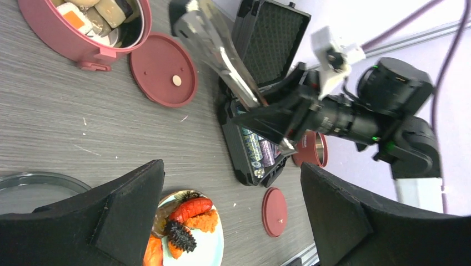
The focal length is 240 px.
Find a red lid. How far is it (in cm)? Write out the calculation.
Pixel: (274, 205)
Edge pixels: (274, 188), (274, 236)
Size in the image = 236 - 188 = 48 px
Real size ~ 13.8 cm
Depth = focal length * real size / size in the image = 240 * 13.8 / 48 = 69.0 cm
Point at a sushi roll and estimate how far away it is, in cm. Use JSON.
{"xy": [71, 13], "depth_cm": 31.2}
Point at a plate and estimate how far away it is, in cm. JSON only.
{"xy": [206, 255], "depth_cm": 45.9}
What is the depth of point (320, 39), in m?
0.273
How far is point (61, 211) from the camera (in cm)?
6.6
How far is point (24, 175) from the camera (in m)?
0.265
